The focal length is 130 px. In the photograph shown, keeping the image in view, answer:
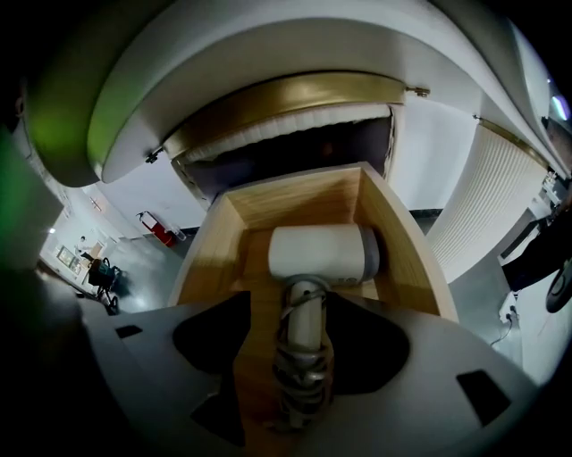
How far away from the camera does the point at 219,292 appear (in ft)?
0.484

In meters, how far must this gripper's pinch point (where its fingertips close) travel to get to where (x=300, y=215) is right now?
0.132

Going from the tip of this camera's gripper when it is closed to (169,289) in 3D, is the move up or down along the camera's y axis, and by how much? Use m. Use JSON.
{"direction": "down", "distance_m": 0.512}

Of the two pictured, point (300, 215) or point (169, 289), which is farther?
point (169, 289)

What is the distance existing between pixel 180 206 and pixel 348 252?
4.121ft

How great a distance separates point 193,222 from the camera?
43.15 inches

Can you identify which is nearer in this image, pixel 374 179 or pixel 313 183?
pixel 374 179

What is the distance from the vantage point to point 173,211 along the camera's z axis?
3.261ft

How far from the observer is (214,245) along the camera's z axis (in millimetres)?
155

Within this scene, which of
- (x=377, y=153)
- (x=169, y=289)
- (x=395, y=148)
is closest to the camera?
(x=395, y=148)

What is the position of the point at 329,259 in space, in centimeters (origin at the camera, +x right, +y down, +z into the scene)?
(4.0, 3.0, 12.0)

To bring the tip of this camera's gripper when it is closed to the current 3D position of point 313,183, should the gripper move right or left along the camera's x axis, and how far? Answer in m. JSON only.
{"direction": "right", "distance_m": 0.044}

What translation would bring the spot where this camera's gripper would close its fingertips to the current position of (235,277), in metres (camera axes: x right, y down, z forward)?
(-0.066, 0.019, 0.077)

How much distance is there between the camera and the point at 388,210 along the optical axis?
108 mm

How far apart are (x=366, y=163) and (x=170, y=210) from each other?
1.419m

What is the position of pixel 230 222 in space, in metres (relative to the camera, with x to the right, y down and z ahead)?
(-0.083, -0.007, 0.192)

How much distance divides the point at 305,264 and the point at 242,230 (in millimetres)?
137

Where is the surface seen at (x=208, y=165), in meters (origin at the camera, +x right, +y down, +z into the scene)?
(-0.113, -0.091, 0.172)

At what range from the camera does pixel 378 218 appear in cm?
12.9

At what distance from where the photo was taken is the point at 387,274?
0.115m

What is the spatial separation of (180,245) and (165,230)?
24.4 centimetres

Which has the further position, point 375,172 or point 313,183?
point 313,183

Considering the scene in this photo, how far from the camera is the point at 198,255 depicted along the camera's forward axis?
12.9 cm

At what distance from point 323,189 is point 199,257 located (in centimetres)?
17.5

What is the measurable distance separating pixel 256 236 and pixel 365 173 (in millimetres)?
191

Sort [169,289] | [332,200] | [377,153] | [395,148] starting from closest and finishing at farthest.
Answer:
[395,148]
[377,153]
[332,200]
[169,289]

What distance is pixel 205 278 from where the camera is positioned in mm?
131
